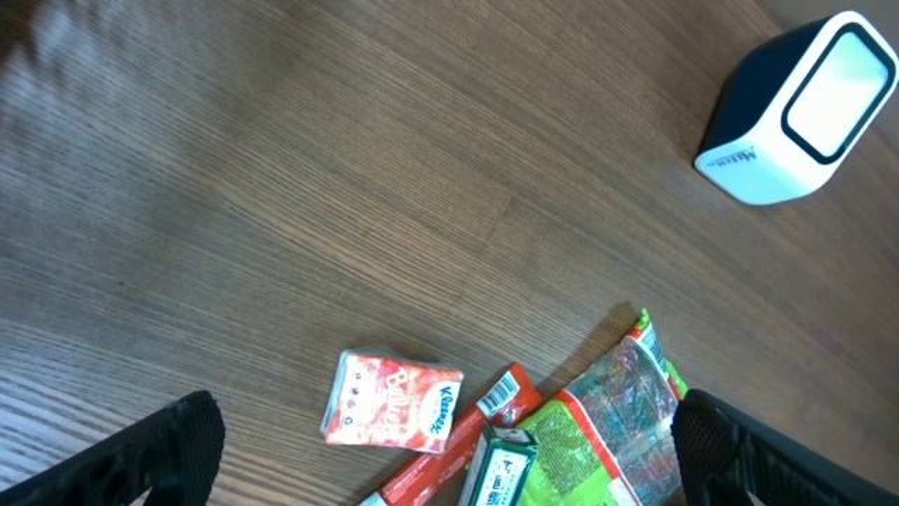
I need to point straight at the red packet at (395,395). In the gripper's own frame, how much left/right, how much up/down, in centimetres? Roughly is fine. Move the gripper 3 cm left and 12 cm down.
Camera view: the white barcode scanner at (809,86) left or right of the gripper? That's right.
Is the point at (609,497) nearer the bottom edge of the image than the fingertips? Yes.
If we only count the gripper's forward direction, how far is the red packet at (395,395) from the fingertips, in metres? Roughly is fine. Estimated 0.13 m.
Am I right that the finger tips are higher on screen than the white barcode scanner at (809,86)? No.
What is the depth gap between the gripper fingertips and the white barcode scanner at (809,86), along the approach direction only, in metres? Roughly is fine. Roughly 0.27 m ahead of the tips.
